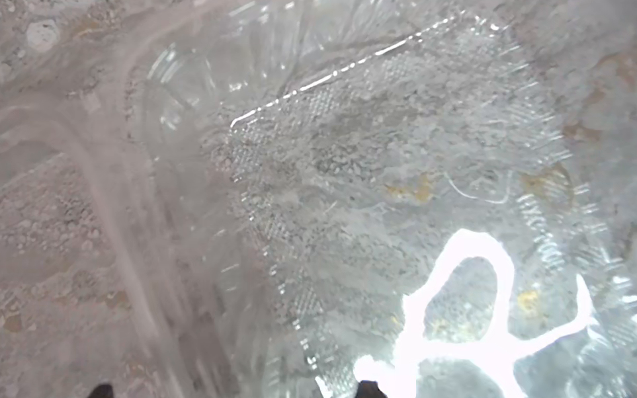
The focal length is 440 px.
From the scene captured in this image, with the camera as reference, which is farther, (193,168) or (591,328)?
(591,328)

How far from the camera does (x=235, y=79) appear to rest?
0.449ft

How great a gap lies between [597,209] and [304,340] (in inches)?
3.88

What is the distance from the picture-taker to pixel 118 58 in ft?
0.43

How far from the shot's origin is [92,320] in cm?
13.2

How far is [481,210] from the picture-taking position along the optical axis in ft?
0.50

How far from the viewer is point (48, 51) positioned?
126 millimetres

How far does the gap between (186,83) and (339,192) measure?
5.8cm

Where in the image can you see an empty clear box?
(397, 186)

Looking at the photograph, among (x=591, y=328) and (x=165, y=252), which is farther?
(x=591, y=328)

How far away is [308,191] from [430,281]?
0.149 feet

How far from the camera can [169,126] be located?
0.13 metres

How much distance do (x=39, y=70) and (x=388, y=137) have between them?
0.11 meters

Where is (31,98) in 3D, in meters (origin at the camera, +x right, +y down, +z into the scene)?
(-0.091, -0.030, 0.126)

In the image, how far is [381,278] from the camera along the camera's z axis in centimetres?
14.7

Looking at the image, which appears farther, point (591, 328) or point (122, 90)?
point (591, 328)

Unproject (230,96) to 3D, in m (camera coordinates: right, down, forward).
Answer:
(-0.028, -0.031, 0.137)

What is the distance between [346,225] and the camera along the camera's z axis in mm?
145
